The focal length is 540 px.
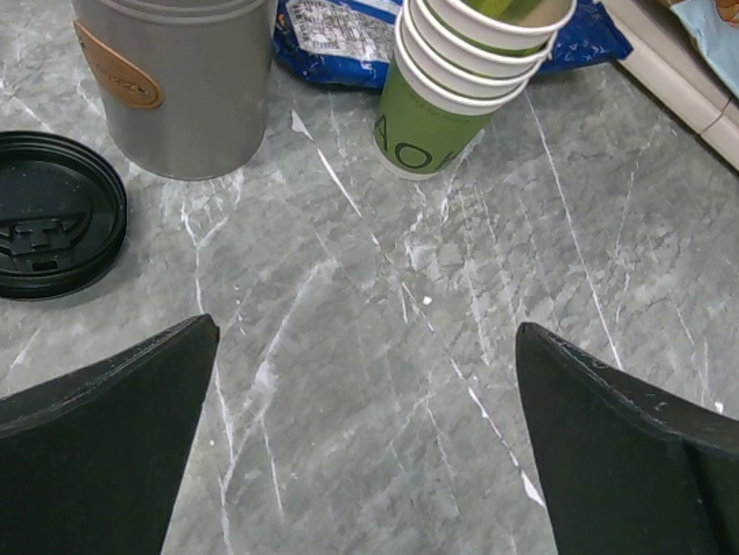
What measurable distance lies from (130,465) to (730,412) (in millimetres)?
445

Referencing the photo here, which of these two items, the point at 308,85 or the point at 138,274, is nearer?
the point at 138,274

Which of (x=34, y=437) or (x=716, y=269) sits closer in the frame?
(x=34, y=437)

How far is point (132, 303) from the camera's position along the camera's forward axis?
1.058 feet

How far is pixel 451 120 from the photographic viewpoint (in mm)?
326

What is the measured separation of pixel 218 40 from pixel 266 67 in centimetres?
6.2

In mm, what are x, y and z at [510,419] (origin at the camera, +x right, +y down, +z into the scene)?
(94, 95, 355)

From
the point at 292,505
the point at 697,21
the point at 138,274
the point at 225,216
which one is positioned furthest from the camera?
the point at 697,21

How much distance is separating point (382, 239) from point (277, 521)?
192mm

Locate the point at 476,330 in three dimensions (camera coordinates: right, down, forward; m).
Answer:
(0.075, 0.037, 0.373)

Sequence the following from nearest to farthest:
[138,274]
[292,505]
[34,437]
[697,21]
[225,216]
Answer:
[34,437], [292,505], [138,274], [225,216], [697,21]

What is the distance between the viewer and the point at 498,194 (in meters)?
0.42

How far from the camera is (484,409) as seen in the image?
0.35 m

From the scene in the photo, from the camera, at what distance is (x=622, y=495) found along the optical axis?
82mm

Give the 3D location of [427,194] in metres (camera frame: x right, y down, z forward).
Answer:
(0.044, -0.063, 0.405)

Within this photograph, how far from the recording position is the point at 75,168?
1.033 feet

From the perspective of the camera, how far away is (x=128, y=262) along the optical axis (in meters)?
0.33

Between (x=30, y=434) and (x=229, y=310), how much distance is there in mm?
263

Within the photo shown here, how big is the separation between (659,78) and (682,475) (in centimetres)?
53.6

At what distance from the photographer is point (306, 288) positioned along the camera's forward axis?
13.89 inches

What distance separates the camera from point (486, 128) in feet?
1.46

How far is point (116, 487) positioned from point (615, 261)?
414 mm

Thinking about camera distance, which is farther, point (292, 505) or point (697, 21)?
point (697, 21)
